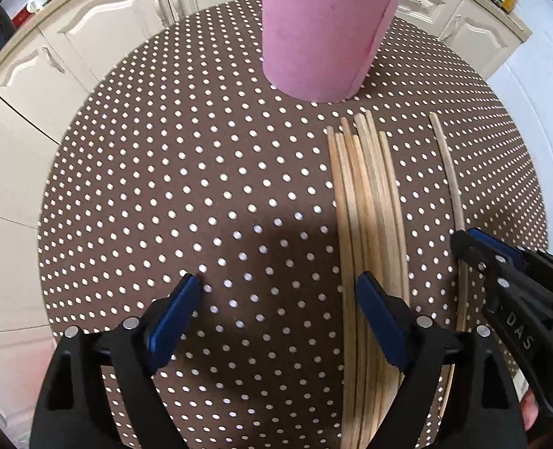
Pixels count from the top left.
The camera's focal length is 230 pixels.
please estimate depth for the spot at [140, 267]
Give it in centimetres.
Roughly 11.3 centimetres.

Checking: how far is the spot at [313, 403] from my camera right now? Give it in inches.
Roughly 4.0 inches.

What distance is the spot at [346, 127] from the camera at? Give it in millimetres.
Roughly 131 millimetres.

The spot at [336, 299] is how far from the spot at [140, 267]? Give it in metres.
Roughly 0.108 metres.

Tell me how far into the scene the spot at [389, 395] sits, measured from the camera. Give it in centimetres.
Roughly 9.9 centimetres.

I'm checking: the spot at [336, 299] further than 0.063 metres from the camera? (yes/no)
Yes.

